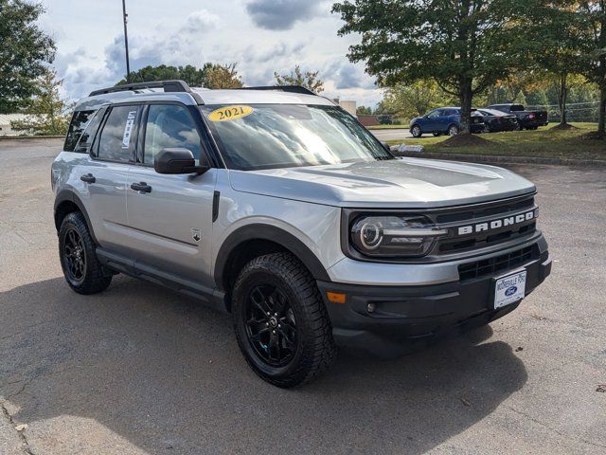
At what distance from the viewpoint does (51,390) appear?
349 cm

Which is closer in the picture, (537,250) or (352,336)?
(352,336)

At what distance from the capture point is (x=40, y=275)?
6.06 meters

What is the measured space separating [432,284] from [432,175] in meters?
0.94

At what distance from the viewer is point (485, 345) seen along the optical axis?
156 inches

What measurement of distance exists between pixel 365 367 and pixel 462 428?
0.89m

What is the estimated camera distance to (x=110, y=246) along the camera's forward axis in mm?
4910

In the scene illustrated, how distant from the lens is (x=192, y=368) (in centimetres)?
376

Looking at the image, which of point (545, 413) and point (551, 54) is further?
point (551, 54)

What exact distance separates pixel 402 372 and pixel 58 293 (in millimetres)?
3560

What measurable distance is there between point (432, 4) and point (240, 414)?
1691cm

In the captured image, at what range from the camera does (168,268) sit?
426 centimetres

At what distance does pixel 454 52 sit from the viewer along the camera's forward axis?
56.4 ft

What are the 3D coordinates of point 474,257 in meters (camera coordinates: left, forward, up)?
(-0.95, 3.09, -0.16)

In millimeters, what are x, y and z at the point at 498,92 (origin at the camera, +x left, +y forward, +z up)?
(-22951, 65562, 15838)

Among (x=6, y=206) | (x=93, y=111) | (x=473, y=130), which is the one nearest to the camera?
(x=93, y=111)

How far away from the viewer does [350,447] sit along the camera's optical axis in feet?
9.26

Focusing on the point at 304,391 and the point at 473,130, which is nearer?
the point at 304,391

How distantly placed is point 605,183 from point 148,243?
9828mm

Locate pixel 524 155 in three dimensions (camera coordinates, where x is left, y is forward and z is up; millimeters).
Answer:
(-6166, 15578, 1994)

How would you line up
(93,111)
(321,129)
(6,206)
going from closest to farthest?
(321,129) → (93,111) → (6,206)

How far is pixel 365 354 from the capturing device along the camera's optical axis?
3062 mm

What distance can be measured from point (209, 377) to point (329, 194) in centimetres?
148
